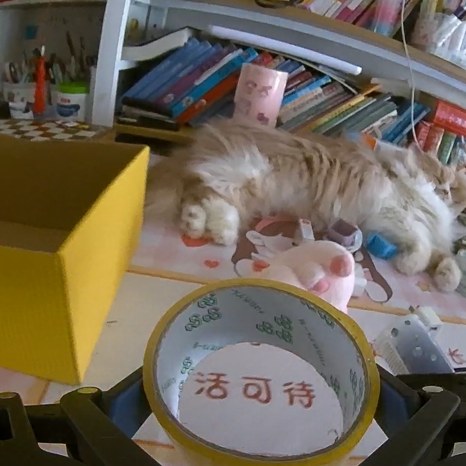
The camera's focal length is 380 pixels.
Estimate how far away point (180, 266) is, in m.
0.394
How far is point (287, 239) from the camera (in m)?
0.501
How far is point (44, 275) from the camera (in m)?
0.186
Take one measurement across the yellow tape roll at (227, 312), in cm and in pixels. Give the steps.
Physical size: about 7.7 cm
Edge pixels: (143, 375), (378, 375)
Size in pixels = 378 - 143 = 235 px
